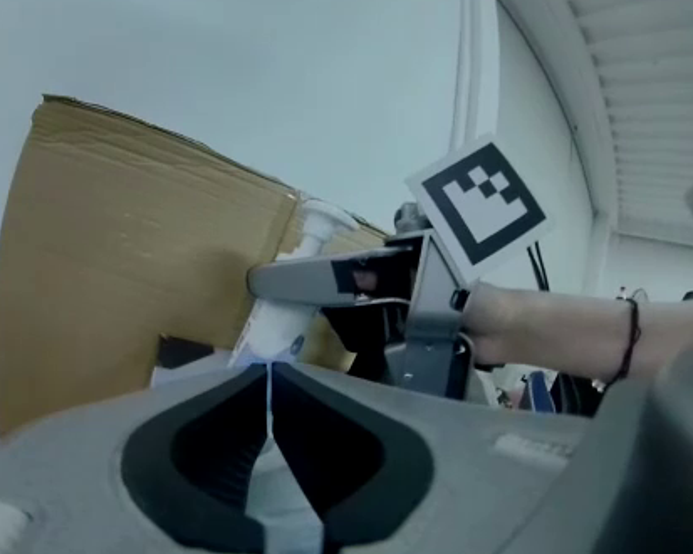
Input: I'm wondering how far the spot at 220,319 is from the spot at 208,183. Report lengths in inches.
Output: My estimate is 6 inches.
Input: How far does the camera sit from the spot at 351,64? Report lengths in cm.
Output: 30 centimeters, roughly.
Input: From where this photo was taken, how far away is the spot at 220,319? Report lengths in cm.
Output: Estimated at 25 centimeters.
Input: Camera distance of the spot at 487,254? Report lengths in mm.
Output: About 126 millimeters from the camera.
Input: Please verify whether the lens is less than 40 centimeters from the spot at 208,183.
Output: yep
